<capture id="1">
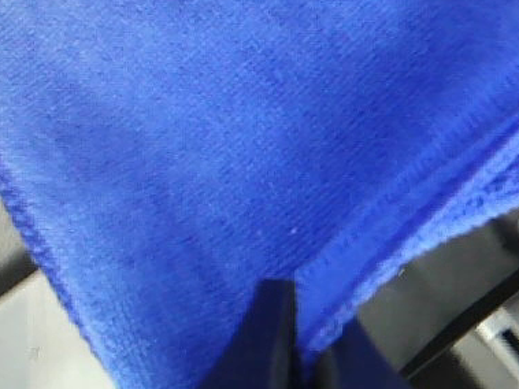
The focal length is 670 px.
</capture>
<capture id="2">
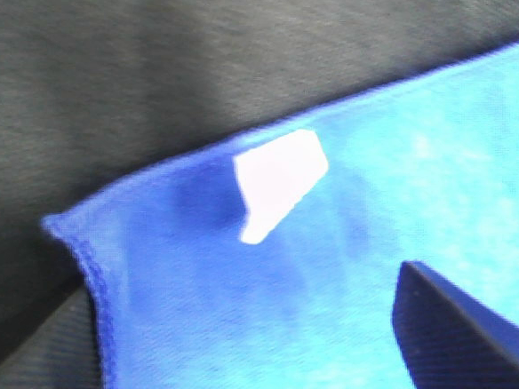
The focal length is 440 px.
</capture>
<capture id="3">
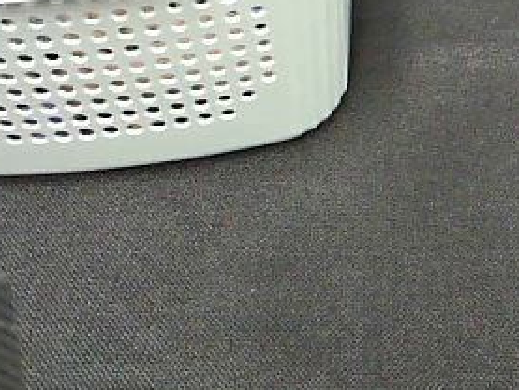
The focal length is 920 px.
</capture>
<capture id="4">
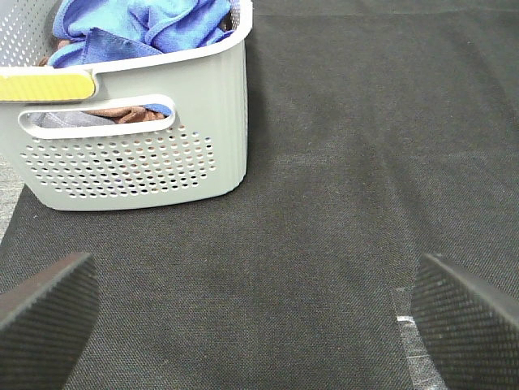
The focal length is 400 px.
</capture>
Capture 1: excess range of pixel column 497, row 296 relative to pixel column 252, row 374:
30 cm.
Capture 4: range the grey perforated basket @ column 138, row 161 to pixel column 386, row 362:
28 cm.
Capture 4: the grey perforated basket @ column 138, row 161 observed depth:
37 cm.
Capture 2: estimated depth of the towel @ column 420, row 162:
15 cm.
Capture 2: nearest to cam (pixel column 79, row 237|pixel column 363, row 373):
Pixel column 79, row 237.
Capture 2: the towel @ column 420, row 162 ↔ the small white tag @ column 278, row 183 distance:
5 cm.
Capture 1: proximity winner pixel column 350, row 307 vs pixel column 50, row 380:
Pixel column 350, row 307.
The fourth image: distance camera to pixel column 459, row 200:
44 cm.
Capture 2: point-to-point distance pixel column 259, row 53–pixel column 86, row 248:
7 cm.
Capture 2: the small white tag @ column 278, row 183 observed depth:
14 cm.
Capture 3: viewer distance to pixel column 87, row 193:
45 cm.
